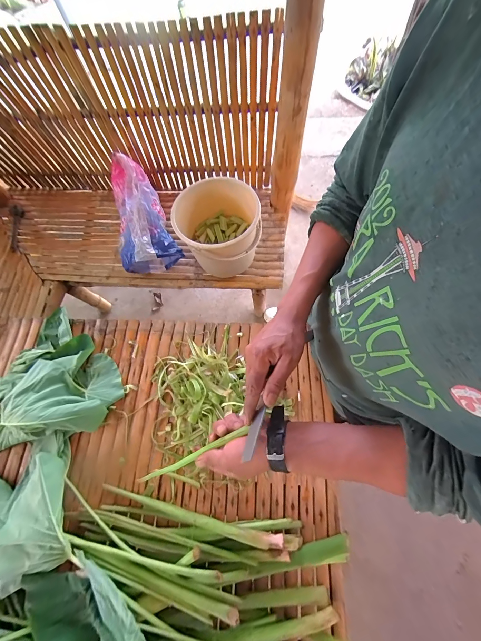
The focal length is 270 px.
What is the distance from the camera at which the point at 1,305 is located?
47.66 inches

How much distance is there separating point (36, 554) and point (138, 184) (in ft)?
3.771

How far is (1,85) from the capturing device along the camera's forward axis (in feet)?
3.088

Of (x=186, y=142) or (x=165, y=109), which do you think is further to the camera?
(x=186, y=142)

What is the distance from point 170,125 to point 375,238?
1.159 m

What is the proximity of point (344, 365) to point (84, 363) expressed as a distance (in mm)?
632

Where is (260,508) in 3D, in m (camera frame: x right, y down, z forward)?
(0.044, 0.400, 0.594)

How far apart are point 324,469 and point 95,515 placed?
1.738ft

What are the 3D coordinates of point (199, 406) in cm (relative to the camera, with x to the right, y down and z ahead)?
(-9.3, 19.6, 62.9)

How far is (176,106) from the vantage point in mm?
1007

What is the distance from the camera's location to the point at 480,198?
171 mm

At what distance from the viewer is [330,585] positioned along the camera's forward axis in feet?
1.723

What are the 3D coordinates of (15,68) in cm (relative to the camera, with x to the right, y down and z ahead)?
(-76.7, -86.3, 88.9)

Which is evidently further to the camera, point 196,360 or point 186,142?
point 186,142

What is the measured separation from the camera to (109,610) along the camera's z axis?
0.492 meters

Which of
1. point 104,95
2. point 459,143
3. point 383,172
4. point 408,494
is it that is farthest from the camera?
point 104,95

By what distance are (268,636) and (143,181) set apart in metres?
1.378

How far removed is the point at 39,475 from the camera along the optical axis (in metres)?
0.562

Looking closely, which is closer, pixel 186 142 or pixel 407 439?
pixel 407 439

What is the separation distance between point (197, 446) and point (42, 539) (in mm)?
308

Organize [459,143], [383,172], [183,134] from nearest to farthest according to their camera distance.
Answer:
[459,143], [383,172], [183,134]

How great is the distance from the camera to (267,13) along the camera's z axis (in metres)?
0.753

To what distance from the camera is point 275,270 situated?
45.38 inches
